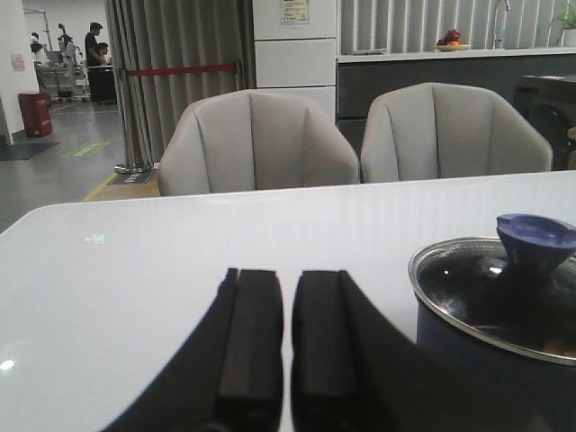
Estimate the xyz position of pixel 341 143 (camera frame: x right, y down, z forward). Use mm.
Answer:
(131, -130, 1090)

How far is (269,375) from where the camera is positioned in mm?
75

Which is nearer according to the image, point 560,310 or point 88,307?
point 560,310

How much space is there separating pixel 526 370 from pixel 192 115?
963mm

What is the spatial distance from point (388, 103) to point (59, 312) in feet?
3.08

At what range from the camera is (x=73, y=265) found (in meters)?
0.59

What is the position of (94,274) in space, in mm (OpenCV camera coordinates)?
(-249, 100, 569)

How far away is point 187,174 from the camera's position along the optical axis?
104.5 cm

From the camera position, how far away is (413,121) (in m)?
1.19

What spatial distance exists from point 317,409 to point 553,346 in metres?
0.25

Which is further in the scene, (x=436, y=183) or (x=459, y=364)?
(x=436, y=183)

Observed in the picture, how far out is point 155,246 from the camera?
25.30 inches

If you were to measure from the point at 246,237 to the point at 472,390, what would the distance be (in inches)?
23.72

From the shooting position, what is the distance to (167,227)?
0.71 metres

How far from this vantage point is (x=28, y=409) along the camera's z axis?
354 mm

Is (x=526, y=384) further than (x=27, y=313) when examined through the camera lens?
No

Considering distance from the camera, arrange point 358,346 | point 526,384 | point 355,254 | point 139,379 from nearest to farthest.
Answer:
point 358,346 < point 526,384 < point 139,379 < point 355,254

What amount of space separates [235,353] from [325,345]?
1.8cm

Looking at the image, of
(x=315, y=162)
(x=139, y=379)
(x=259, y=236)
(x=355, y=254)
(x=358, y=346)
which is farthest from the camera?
(x=315, y=162)

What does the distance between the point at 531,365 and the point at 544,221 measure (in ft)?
0.38

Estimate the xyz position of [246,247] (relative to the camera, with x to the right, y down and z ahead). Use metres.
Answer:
(-0.061, 0.074, 0.628)

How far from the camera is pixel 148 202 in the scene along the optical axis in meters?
0.82

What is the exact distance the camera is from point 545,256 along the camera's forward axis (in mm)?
293
